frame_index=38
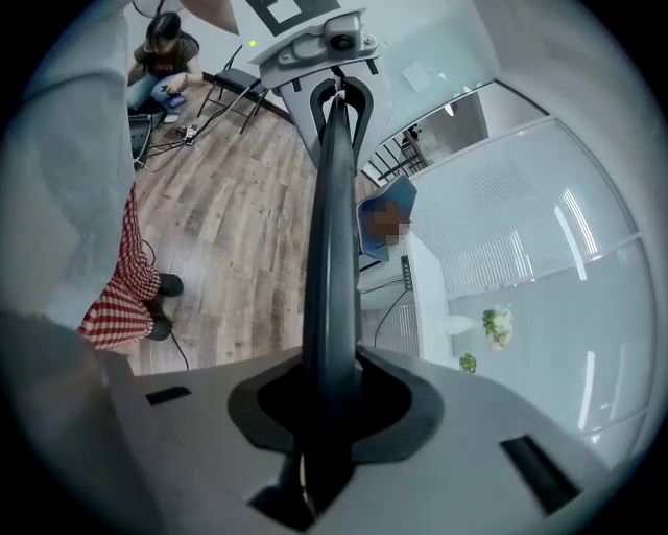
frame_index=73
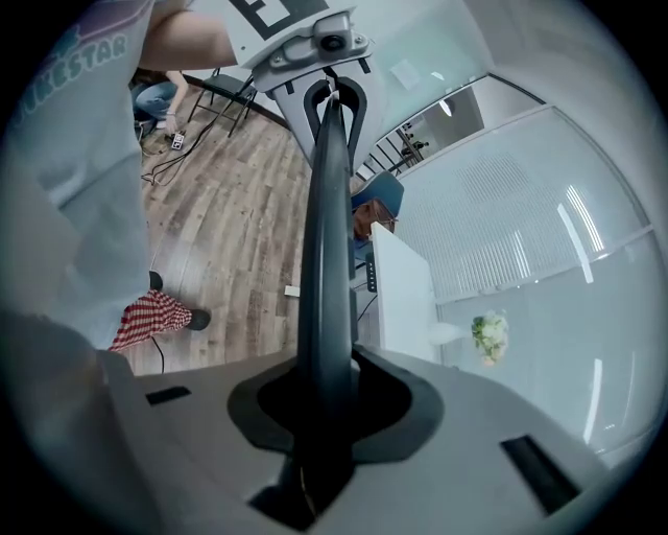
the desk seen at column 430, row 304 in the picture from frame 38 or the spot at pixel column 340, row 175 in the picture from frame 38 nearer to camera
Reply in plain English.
That's the spot at pixel column 340, row 175 in the picture from frame 38.
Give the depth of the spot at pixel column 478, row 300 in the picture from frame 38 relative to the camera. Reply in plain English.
The depth is 78.5 cm.
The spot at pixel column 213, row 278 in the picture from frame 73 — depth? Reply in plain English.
Somewhere near 83.0 cm.
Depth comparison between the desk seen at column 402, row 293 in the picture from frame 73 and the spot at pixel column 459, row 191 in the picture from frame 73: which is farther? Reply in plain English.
The spot at pixel column 459, row 191 in the picture from frame 73 is more distant.
